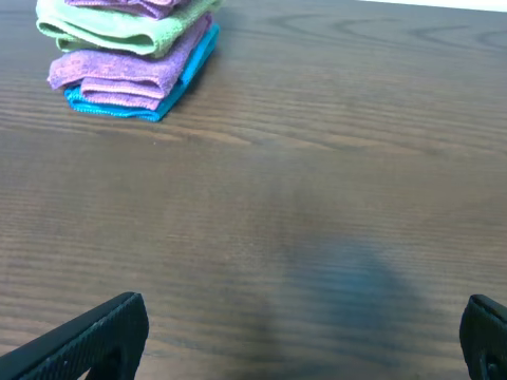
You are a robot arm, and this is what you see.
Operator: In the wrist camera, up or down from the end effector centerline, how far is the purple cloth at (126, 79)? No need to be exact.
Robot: 0.03 meters up
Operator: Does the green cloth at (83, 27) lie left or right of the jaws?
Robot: left
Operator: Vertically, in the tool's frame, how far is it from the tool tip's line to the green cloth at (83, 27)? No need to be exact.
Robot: 0.07 meters up
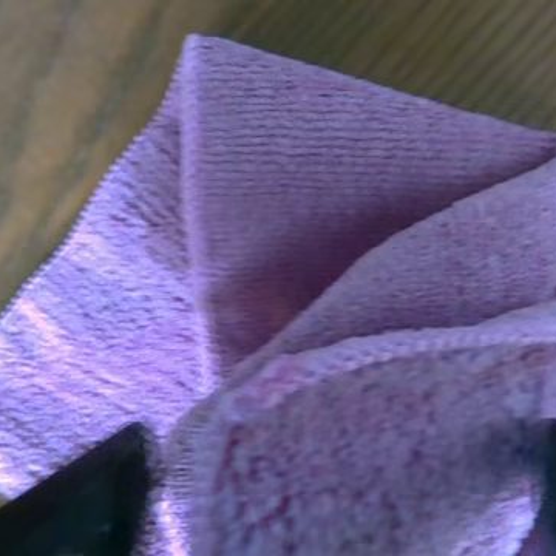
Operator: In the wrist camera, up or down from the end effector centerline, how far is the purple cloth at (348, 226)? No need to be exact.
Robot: 0.03 meters up
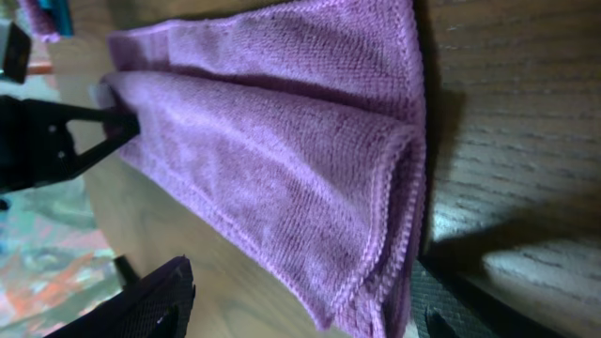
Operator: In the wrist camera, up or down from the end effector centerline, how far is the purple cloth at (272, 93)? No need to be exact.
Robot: 0.05 meters up
